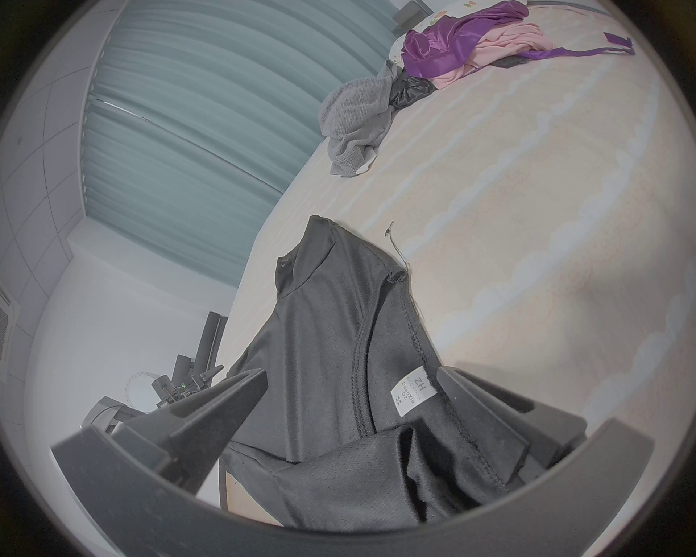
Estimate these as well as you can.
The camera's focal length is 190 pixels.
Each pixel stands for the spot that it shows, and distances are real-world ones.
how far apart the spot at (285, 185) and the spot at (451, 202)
166.3 centimeters
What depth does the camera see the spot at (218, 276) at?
227.7 centimeters
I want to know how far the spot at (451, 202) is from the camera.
13.9 centimeters
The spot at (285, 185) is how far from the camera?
149.0 centimeters
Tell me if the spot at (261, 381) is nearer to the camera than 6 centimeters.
no
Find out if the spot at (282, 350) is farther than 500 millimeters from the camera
no
